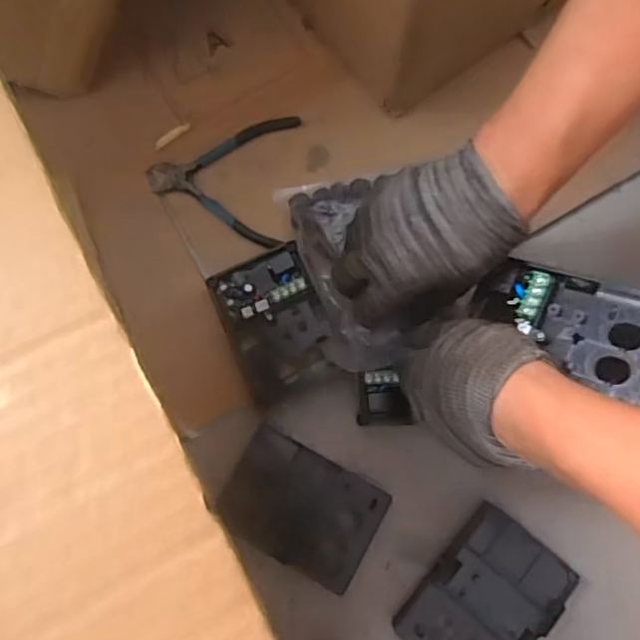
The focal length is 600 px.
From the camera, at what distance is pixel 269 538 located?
0.465 meters

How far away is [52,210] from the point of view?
19.6 centimetres

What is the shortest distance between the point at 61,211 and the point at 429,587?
39.5 centimetres

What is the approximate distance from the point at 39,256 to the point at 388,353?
296 mm

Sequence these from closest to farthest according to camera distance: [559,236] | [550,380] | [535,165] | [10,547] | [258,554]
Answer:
[10,547]
[550,380]
[535,165]
[258,554]
[559,236]

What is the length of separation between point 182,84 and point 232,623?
0.531 metres

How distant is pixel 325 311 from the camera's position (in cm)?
50.8

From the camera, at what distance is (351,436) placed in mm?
500

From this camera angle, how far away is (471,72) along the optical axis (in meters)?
0.569

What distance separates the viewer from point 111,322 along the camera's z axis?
0.187 meters

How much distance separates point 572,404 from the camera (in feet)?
0.959

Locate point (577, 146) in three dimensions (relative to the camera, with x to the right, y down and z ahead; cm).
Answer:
(14.7, -9.9, 34.4)

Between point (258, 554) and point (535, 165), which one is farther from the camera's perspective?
point (258, 554)

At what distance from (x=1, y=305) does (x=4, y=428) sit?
3.7 cm

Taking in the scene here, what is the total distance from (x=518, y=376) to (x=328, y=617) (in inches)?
10.54

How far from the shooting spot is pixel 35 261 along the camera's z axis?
190 mm

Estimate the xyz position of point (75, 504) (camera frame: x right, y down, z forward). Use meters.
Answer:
(-0.070, 0.053, 0.172)

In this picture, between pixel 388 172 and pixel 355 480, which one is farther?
pixel 388 172

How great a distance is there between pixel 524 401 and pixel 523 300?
4.42 inches

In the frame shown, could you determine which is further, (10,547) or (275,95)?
(275,95)

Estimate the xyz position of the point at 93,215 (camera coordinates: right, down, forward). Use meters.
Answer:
(-0.211, -0.097, 0.561)

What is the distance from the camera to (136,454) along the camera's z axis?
0.178 meters

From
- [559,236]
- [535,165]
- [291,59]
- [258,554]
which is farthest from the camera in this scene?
[291,59]
